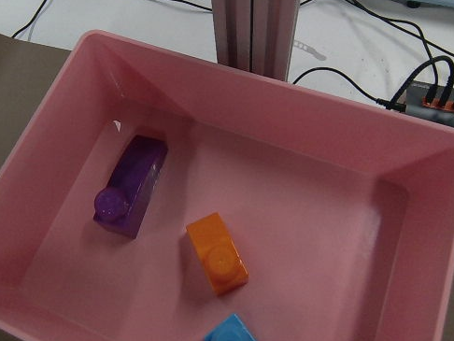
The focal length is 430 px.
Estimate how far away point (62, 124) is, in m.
0.39
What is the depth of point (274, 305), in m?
0.36
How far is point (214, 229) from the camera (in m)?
0.37
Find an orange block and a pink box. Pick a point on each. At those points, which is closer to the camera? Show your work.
Orange block: pixel (223, 266), depth ~ 32.4 cm
Pink box: pixel (340, 196), depth ~ 39.4 cm
Compare the depths: 32.4 < 39.4
Answer: orange block
